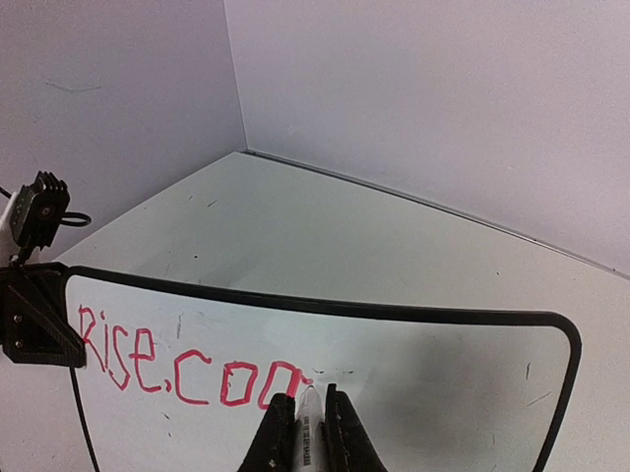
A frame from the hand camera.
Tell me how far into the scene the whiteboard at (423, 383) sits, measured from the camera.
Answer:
130 mm.
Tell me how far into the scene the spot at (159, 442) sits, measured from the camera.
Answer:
168 mm.
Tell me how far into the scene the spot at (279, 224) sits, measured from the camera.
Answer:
534 mm.
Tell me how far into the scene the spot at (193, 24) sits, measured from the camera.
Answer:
589 mm.
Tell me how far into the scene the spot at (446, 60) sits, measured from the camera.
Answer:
428 mm.
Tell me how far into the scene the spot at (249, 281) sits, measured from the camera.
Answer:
437 mm.
